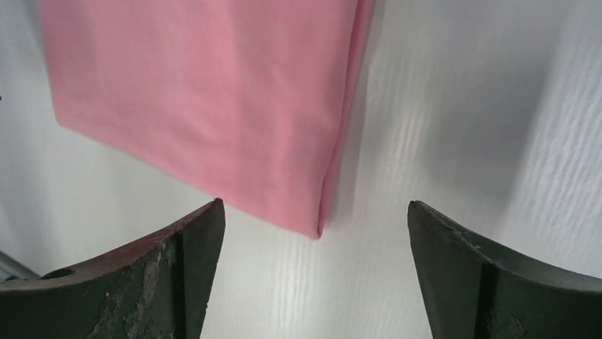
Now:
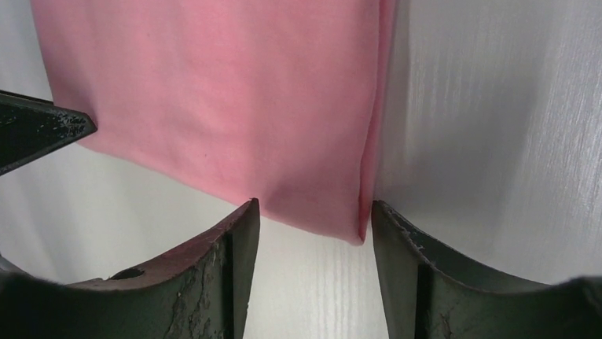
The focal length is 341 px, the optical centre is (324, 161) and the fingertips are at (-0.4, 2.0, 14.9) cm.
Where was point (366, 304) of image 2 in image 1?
[320, 283]
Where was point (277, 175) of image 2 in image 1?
[256, 180]
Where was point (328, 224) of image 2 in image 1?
[293, 221]
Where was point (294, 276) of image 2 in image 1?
[262, 259]
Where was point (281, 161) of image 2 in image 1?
[262, 169]
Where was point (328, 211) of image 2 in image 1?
[296, 211]
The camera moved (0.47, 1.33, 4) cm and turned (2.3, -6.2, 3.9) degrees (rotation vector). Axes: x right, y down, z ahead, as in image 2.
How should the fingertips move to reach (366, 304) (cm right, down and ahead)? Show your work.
Match in image 1: (320, 283)
Lens distortion: small
Corrected for the turn = (320, 283) rotated by (-2.3, 6.2, -3.9) degrees = (366, 298)
Parallax in y = 298 − 304 = -6 px, too small to triangulate
Depth by eye ≈ 17.0 cm
Right of the camera = (x − centre x) × depth / focal length = (366 − 324) × 17.0 / 341 = 2.1 cm
Down from the camera = (y − centre y) × depth / focal length = (304 − 161) × 17.0 / 341 = 7.1 cm
Offset = (right, down, depth) − fingertips = (2.1, 7.1, 17.0) − (-0.4, 2.0, 14.9) = (2.5, 5.1, 2.1) cm
Would the fingertips close on that exact spot? no
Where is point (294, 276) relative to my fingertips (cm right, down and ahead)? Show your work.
Match in image 1: (262, 259)
Lens distortion: small
Corrected for the turn = (262, 259) rotated by (-2.3, 6.2, -3.9) degrees = (306, 275)
Parallax in x = 306 − 294 = 12 px
Pixels from centre = 306 − 324 = -18 px
Depth = (focal length × move right − pixels from centre × move ahead) / parallax = (341 × 0.47 − (-18) × 4) / 12 = (160.27 − (-72)) / 12 = 232.27 / 12 = 19.4 cm
Right of the camera = (x − centre x) × depth / focal length = (294 − 324) × 19.4 / 341 = -1.7 cm
Down from the camera = (y − centre y) × depth / focal length = (276 − 161) × 19.4 / 341 = 6.5 cm
Offset = (right, down, depth) − fingertips = (-1.7, 6.5, 19.4) − (-0.4, 2.0, 14.9) = (-1.3, 4.5, 4.5) cm
Would the fingertips close on that exact spot? no
